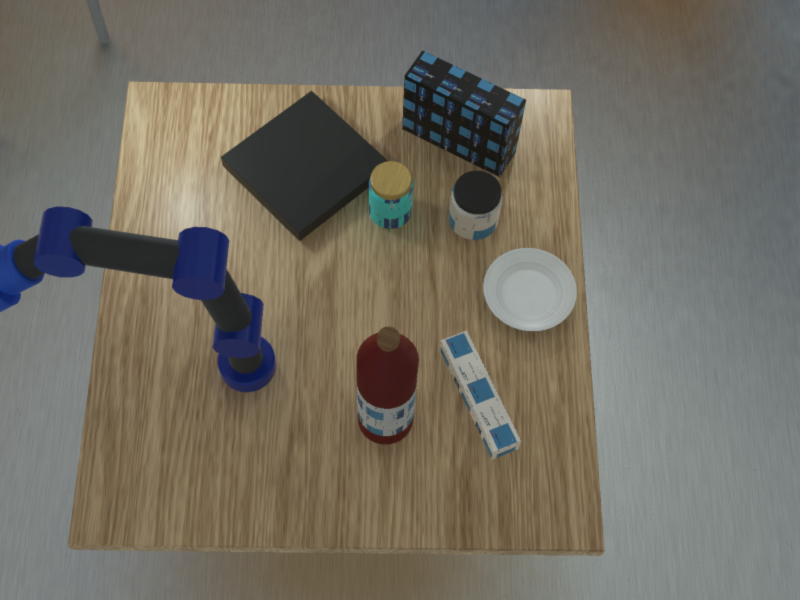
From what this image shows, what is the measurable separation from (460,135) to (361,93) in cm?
22.8

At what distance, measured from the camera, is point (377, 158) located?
204.2 centimetres

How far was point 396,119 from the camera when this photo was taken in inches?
83.28

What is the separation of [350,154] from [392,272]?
22.9 cm

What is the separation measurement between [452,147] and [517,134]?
0.119m

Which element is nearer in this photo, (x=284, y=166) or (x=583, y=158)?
(x=284, y=166)

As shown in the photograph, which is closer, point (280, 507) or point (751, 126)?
point (280, 507)

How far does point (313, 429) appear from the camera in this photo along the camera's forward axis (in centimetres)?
185.1

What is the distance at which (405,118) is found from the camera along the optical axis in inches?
81.53

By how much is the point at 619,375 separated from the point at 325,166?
0.929 metres

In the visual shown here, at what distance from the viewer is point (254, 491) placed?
5.920ft

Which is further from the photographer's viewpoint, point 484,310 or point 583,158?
point 583,158

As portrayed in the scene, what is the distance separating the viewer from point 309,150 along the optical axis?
2046 millimetres

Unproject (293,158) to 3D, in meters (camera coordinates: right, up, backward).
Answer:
(-0.184, 0.245, -2.038)

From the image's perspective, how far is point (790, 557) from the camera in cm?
243.4

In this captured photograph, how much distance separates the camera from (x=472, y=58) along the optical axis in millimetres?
2982

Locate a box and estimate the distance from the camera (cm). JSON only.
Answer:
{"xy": [304, 164], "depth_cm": 203.3}

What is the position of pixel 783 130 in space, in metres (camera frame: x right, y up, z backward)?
(0.946, 0.418, -2.907)
